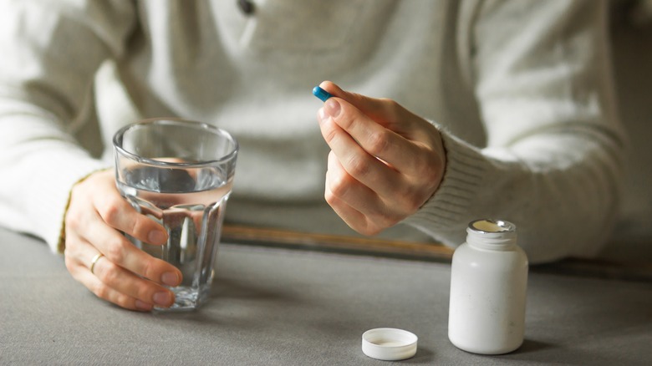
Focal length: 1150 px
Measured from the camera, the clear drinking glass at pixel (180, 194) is 781 millimetres away.
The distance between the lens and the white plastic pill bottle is 736 millimetres.
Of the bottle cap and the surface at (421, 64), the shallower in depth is the bottle cap.
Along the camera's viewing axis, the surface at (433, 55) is 1059 millimetres out.
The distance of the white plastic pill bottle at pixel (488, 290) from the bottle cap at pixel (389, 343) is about 77 millimetres.
